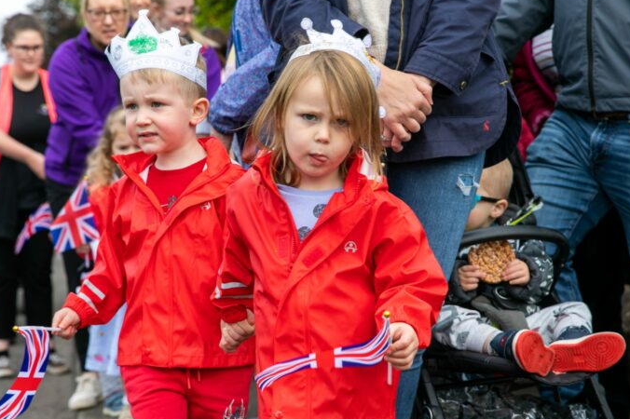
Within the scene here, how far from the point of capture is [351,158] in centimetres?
302

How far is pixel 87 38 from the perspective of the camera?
20.5 ft

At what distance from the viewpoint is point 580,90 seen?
420cm

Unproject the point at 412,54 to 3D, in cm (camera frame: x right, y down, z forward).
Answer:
(31, -49, 327)

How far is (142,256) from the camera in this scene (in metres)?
3.40

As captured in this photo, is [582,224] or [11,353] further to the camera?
[11,353]

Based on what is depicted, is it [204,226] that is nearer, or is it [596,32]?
[204,226]

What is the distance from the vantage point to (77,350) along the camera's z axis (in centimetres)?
646

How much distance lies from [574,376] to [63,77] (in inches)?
153

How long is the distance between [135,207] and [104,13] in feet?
9.83

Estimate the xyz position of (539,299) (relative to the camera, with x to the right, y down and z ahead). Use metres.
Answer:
(0.85, 0.34, 3.90)

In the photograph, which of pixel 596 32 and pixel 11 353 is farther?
pixel 11 353

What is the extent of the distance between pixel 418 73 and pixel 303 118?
1.45 ft

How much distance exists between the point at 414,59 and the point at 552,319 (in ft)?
3.98

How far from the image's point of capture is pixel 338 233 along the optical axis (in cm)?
287

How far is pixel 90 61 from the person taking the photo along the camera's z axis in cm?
621

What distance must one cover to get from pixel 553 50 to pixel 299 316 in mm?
2135

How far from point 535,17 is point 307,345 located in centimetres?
221

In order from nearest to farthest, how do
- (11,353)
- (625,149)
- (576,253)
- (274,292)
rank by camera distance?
(274,292) → (625,149) → (576,253) → (11,353)

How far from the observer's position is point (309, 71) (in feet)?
9.48

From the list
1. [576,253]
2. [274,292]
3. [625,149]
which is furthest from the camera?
[576,253]

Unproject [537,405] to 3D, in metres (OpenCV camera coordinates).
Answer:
(0.82, 0.73, 3.79)

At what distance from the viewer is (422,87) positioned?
3111mm
